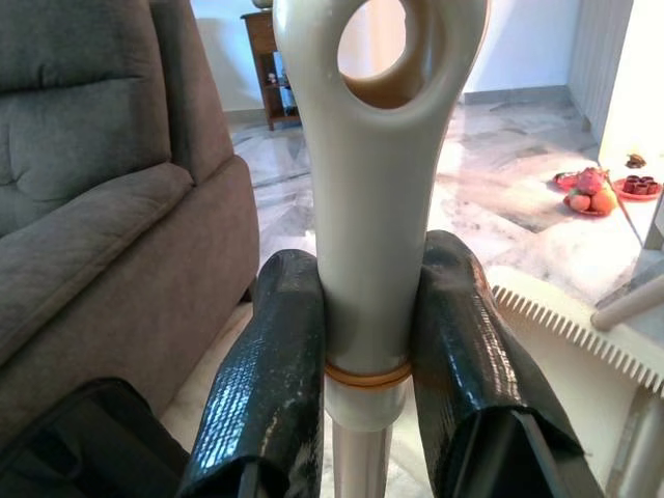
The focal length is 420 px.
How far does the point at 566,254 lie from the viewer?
1.330 metres

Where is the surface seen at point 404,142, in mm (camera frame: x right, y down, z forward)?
(10, -16, 63)

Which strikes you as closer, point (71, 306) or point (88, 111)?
point (71, 306)

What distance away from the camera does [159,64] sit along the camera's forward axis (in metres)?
0.873

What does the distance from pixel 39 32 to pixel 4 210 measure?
39.6 cm

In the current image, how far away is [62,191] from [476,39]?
39.60 inches

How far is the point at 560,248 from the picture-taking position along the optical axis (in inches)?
53.53

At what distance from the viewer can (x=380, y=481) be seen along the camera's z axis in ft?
0.448

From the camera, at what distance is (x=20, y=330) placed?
568 mm

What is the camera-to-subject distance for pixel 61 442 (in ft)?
1.868

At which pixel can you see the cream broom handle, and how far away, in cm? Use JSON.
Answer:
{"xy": [377, 197], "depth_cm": 6.7}

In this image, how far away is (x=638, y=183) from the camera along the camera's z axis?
59.70 inches

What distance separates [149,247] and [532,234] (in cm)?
120.1

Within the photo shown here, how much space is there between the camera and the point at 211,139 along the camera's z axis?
1.006 m

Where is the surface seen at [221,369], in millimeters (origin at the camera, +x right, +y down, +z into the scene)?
(-18, 19, 65)

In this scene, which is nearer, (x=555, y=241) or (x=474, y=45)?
(x=474, y=45)

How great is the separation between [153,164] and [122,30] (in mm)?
255

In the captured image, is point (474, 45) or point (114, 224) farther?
point (114, 224)
